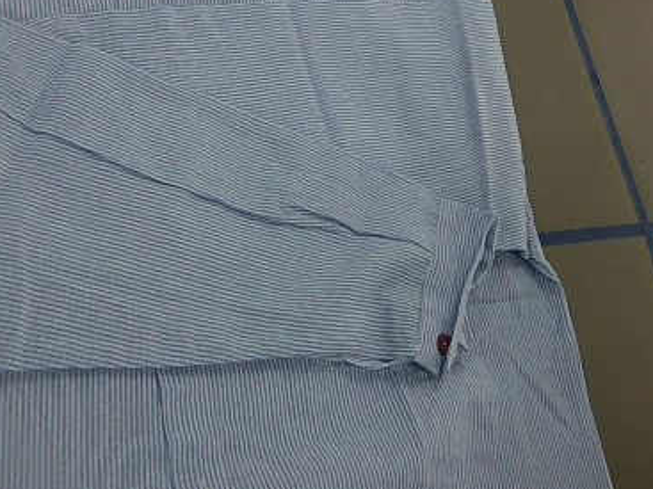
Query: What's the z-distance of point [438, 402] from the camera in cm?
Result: 48.8 centimeters.
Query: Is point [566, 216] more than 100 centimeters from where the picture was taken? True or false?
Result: False.
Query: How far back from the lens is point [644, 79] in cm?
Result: 69.5 centimeters.
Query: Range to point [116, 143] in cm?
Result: 45.1 centimeters.
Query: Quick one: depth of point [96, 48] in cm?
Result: 46.4 centimeters.
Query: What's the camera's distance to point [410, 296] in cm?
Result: 49.5 centimeters.
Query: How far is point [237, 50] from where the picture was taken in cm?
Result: 50.7 centimeters.
